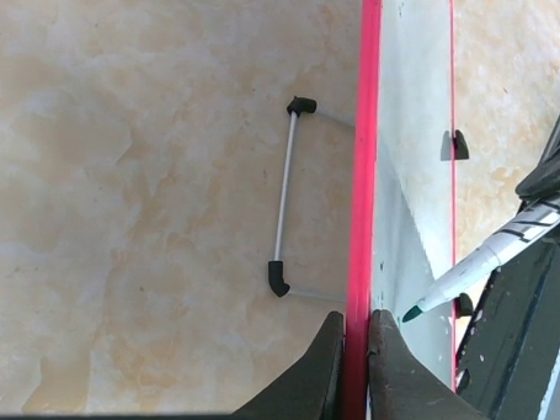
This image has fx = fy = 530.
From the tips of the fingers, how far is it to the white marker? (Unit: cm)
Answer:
7.0
